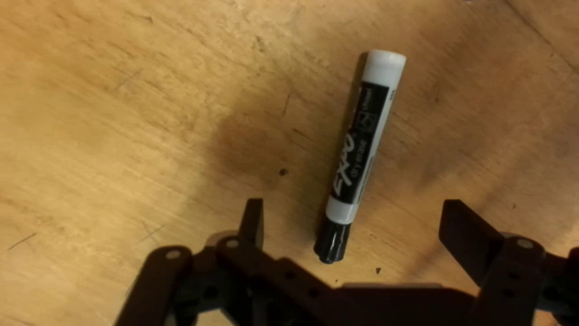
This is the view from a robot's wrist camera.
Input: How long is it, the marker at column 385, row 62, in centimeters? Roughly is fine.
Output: Around 12 cm
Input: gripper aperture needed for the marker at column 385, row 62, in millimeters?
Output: Around 17 mm
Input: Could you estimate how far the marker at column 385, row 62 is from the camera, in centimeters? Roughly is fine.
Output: Around 16 cm
